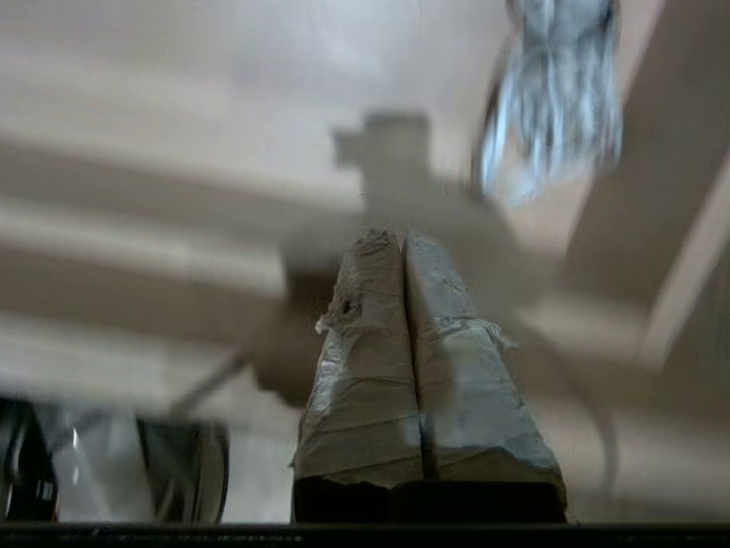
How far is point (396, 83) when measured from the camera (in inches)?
11.99

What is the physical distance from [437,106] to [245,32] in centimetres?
12.4

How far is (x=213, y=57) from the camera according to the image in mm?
293

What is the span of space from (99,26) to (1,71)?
0.233ft

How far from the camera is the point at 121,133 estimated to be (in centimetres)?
31.1

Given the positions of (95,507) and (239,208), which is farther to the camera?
(95,507)

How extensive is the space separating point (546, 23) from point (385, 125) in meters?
0.11

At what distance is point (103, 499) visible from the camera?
0.51 meters

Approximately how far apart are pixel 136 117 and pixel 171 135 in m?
0.02

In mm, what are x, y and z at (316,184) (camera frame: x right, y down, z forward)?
(-33, -61, 332)

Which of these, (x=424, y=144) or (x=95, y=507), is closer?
(x=424, y=144)

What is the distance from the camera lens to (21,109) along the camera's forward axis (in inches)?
11.99

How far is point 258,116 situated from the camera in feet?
1.02

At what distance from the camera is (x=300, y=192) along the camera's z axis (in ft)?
1.09

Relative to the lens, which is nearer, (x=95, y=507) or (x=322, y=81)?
(x=322, y=81)

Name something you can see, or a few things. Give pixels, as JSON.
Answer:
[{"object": "blurred cord", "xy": [557, 99]}]

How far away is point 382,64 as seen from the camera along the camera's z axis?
0.30 m

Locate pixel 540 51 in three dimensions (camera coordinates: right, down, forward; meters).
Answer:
(0.105, -0.134, 0.294)
